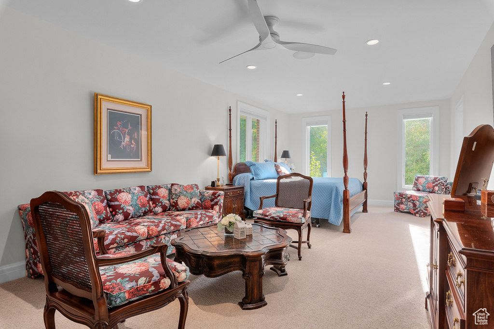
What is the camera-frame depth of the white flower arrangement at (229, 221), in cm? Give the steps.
Edge pixels: (233, 213), (219, 231)
Actual span parallel to the image plane ≈ 21.5 cm
Span in the image = √((233 - 219)² + (231 - 213)²) = 23 px
Focal length ≈ 270 px
Distance from the camera = focal length · actual span / span in the image = 270 · 21.5 / 23 = 252.4 cm
